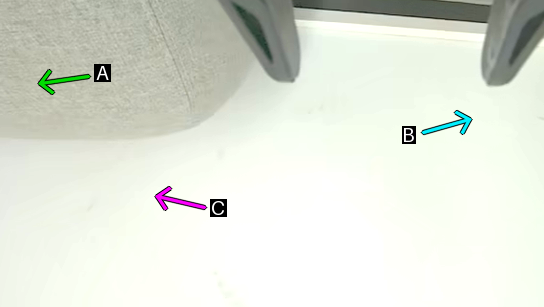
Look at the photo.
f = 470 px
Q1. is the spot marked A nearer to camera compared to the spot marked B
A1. Yes.

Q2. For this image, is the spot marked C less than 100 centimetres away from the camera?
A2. Yes.

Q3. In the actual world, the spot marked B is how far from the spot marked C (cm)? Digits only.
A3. 37.2

